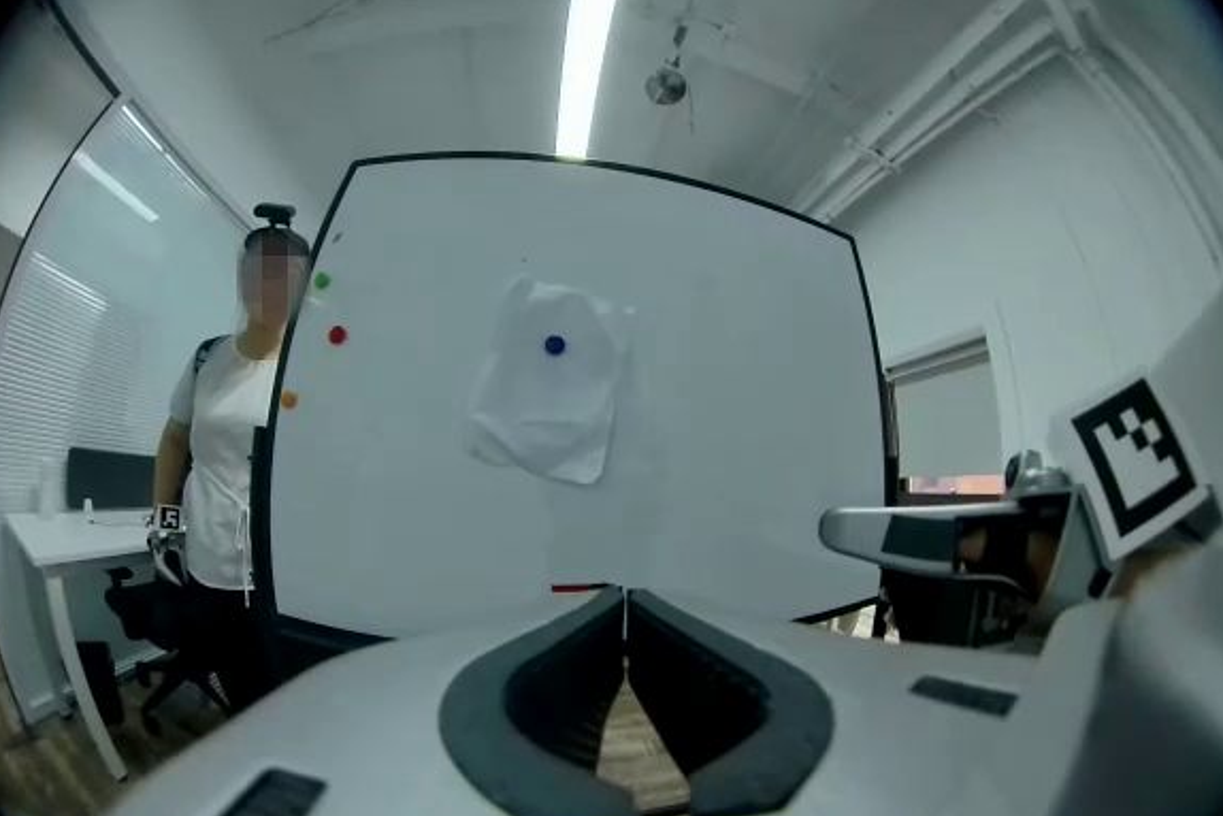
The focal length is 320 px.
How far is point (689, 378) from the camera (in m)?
0.52
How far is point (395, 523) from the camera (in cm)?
40.3
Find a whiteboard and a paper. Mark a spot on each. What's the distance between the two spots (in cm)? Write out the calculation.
Whiteboard: pixel (746, 427), depth ≈ 52.4 cm
Paper: pixel (544, 399), depth ≈ 46.7 cm
Offset in the image plane ≈ 32.9 cm
Depth offset = 52.4 - 46.7 = 5.7 cm
Total distance = √(offset in the image plane² + depth offset²) = √(32.9² + 5.7²) = 33.4 cm
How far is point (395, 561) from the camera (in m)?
0.40
